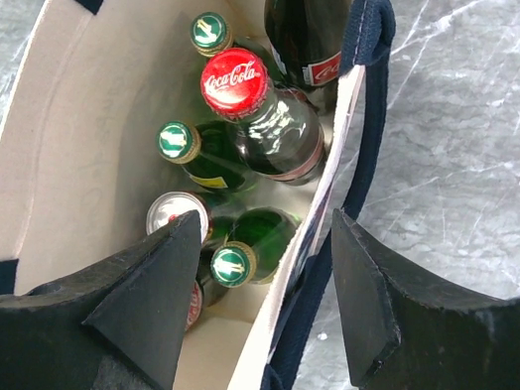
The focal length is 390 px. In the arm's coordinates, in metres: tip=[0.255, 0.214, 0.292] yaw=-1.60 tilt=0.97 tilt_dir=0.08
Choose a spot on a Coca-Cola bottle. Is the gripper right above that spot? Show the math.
Coca-Cola bottle: at (308, 0)
Spot straight below the gripper: (317, 212)
Gap right in the picture ≈ 0.013 m, ignoring height (the point only appears left of the landing spot because of the viewpoint)
Gap up in the picture ≈ 0.117 m
Picture right, in the arm's axes = (cos(yaw), sin(yaw)) = (cos(-1.60), sin(-1.60)) = (-0.029, -1.000)
Picture up, in the arm's axes = (-sin(yaw), cos(yaw)) = (1.000, -0.029)
Move = gap right * picture right + gap up * picture up = 0.013 * (-0.029, -1.000) + 0.117 * (1.000, -0.029) = (0.117, -0.016) m
Goal = tip + move = (0.255, 0.214) + (0.117, -0.016) = (0.372, 0.198) m
Distance to move = sqrt(0.117^2 + (-0.016)^2) = 0.118 m
Lined up (within 0.02 m)? 0.118 >= 0.02, so no
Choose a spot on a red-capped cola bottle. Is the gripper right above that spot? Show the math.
Red-capped cola bottle: at (280, 142)
Spot straight below the gripper: (317, 212)
Gap right in the picture ≈ -0.005 m
Gap up in the picture ≈ 0.042 m
Picture right, in the arm's axes = (cos(yaw), sin(yaw)) = (cos(-1.60), sin(-1.60)) = (-0.029, -1.000)
Picture up, in the arm's axes = (-sin(yaw), cos(yaw)) = (1.000, -0.029)
Move = gap right * picture right + gap up * picture up = -0.005 * (-0.029, -1.000) + 0.042 * (1.000, -0.029) = (0.042, 0.004) m
Goal = tip + move = (0.255, 0.214) + (0.042, 0.004) = (0.297, 0.218) m
Distance to move = sqrt(0.042^2 + 0.004^2) = 0.042 m
Lined up (within 0.02 m)? 0.042 >= 0.02, so no
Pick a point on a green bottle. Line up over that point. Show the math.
Green bottle: at (183, 140)
Spot straight below the gripper: (317, 212)
Gap right in the picture ≈ -0.073 m
Gap up in the picture ≈ 0.049 m
Picture right, in the arm's axes = (cos(yaw), sin(yaw)) = (cos(-1.60), sin(-1.60)) = (-0.029, -1.000)
Picture up, in the arm's axes = (-sin(yaw), cos(yaw)) = (1.000, -0.029)
Move = gap right * picture right + gap up * picture up = -0.073 * (-0.029, -1.000) + 0.049 * (1.000, -0.029) = (0.051, 0.072) m
Goal = tip + move = (0.255, 0.214) + (0.051, 0.072) = (0.306, 0.286) m
Distance to move = sqrt(0.051^2 + 0.072^2) = 0.088 m
Lined up to begin with (within 0.02 m)? 0.088 >= 0.02, so no
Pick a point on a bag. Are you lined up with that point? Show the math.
Bag: at (109, 69)
Spot straight below the gripper: (317, 212)
Gap right in the picture ≈ -0.122 m
Gap up in the picture ≈ 0.095 m
Picture right, in the arm's axes = (cos(yaw), sin(yaw)) = (cos(-1.60), sin(-1.60)) = (-0.029, -1.000)
Picture up, in the arm's axes = (-sin(yaw), cos(yaw)) = (1.000, -0.029)
Move = gap right * picture right + gap up * picture up = -0.122 * (-0.029, -1.000) + 0.095 * (1.000, -0.029) = (0.099, 0.119) m
Goal = tip + move = (0.255, 0.214) + (0.099, 0.119) = (0.354, 0.333) m
Distance to move = sqrt(0.099^2 + 0.119^2) = 0.155 m
Lined up (within 0.02 m)? 0.155 >= 0.02, so no
